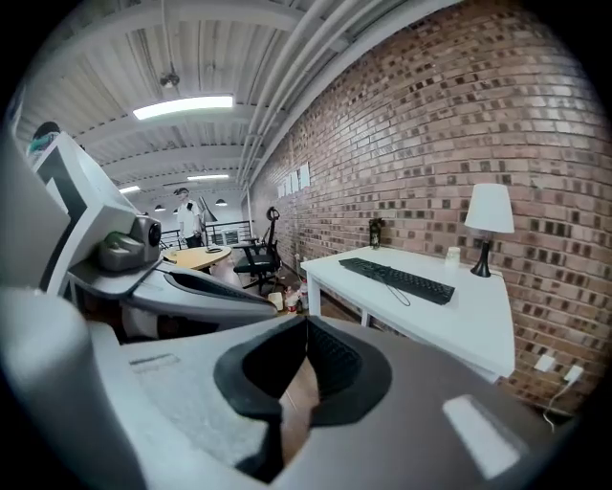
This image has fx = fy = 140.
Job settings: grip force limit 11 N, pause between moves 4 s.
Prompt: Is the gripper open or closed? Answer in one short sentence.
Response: The gripper looks partly open, with a gap between its dark jaws.

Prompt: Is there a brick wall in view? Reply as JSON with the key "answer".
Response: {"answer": "yes"}

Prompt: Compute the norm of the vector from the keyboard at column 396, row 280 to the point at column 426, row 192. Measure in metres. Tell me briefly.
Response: Close to 0.583 m.

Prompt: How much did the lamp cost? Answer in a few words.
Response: Can't tell from the photo.

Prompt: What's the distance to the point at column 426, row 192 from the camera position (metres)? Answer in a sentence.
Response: I'd say 0.643 m.

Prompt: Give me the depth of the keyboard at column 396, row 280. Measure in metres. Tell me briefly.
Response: 0.429 m or so.

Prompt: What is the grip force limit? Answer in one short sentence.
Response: The grip force limit is 11 N.

